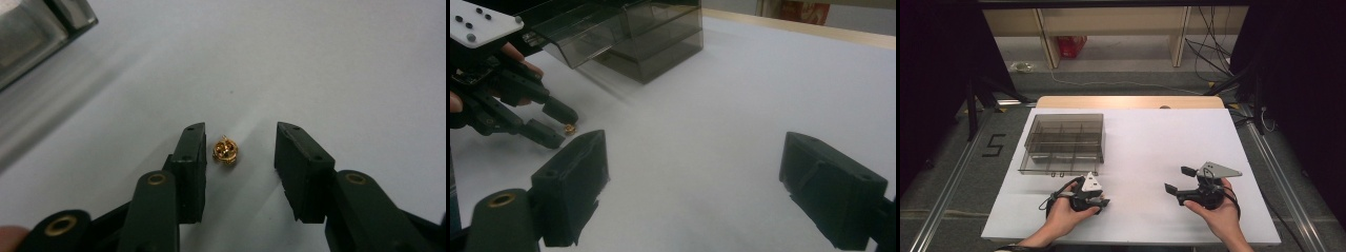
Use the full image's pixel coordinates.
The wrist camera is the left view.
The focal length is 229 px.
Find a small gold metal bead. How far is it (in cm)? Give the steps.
Position in the image: (225, 151)
Edge pixels: (214, 145), (235, 155)
Apparent size = sqrt((235 - 214)**2 + (155 - 145)**2) = 23 px
Actual size ~ 1.1 cm
Distance from the camera = focal length * actual size / apparent size = 229 * 1.1 / 23 = 11.0 cm
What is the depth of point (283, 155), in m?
0.088
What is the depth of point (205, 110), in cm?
12.5
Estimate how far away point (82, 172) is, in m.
0.112
